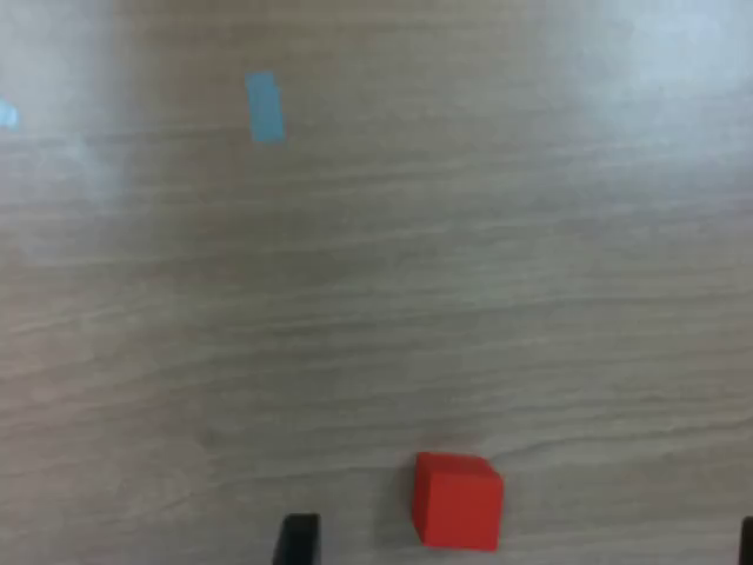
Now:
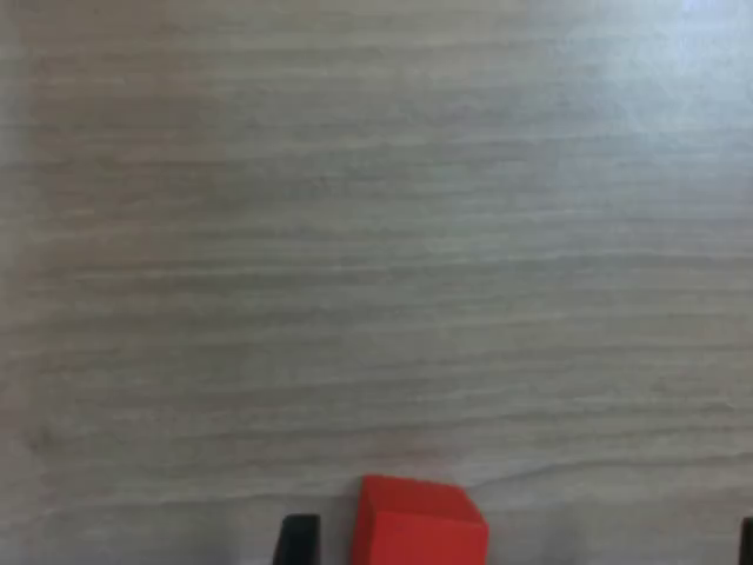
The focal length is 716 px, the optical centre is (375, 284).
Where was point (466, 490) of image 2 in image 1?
[487, 460]
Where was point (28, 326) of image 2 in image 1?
[198, 363]
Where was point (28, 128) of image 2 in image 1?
[195, 235]
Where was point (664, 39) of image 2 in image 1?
[607, 153]
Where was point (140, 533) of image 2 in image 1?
[273, 496]
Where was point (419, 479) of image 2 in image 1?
[455, 454]
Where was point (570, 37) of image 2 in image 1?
[544, 155]
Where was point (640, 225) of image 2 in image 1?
[597, 277]
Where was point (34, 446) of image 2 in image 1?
[204, 441]
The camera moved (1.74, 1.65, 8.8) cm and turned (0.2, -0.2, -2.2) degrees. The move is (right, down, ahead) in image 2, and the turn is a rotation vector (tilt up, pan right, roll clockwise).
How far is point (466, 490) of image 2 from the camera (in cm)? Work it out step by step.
Same point in image 1: (487, 460)
Lens distortion: small
Without the rotation = (487, 460) rotated by (-0.2, 0.2, 2.2) degrees = (483, 467)
Shift in y = 467 - 490 = -23 px
Pixels from centre = 467 - 284 = 183 px
Depth = (focal length * move down - pixels from centre * move ahead) / shift = (716 * 1.65 - 183 * 8.8) / (-23) = (1181.4 - 1610.4) / (-23) = -429 / (-23) = 18.7 cm
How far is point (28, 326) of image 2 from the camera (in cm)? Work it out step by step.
Same point in image 1: (198, 363)
Lens distortion: small
Without the rotation = (198, 363) rotated by (-0.2, 0.2, 2.2) degrees = (198, 359)
Shift in x = 198 - 28 = 170 px
Pixels from centre = 198 - 375 = -177 px
Depth = (focal length * move right - pixels from centre * move ahead) / shift = (716 * 1.74 - (-177) * 8.8) / 170 = (1245.84 - (-1557.6)) / 170 = 2803.44 / 170 = 16.5 cm
